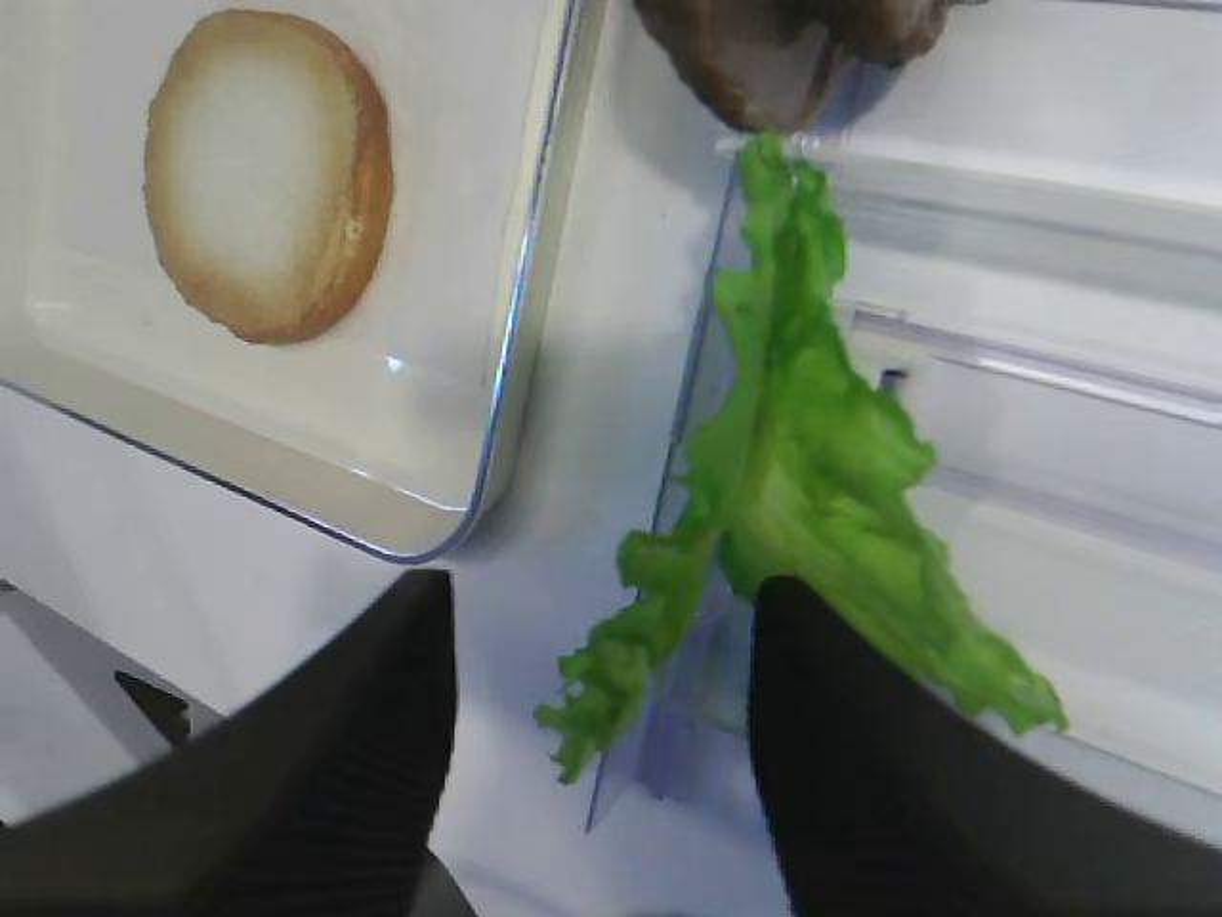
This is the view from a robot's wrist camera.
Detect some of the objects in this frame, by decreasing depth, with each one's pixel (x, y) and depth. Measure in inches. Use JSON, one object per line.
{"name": "white tray", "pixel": [388, 432], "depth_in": 11.2}
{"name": "round bread bun", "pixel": [270, 172], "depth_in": 10.8}
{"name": "clear plastic container", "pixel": [1045, 312], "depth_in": 7.8}
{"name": "green lettuce leaf", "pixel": [806, 469], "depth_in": 5.5}

